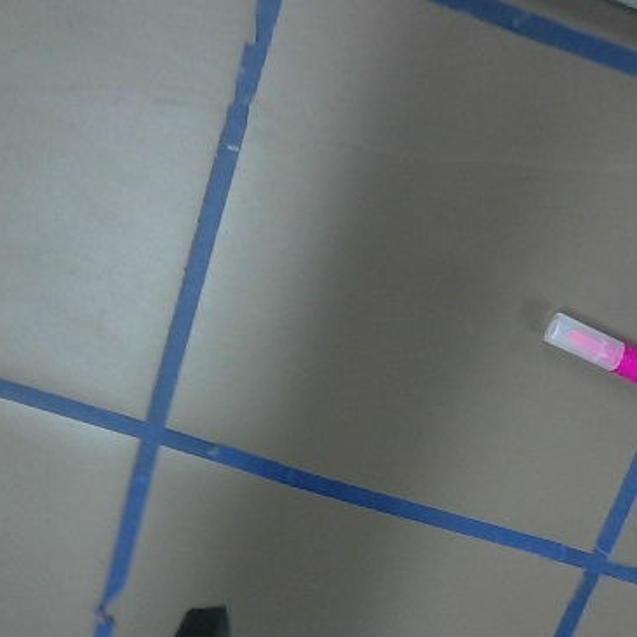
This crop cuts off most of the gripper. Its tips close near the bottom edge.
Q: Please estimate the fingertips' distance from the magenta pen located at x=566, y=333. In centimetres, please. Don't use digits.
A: Twenty-seven centimetres
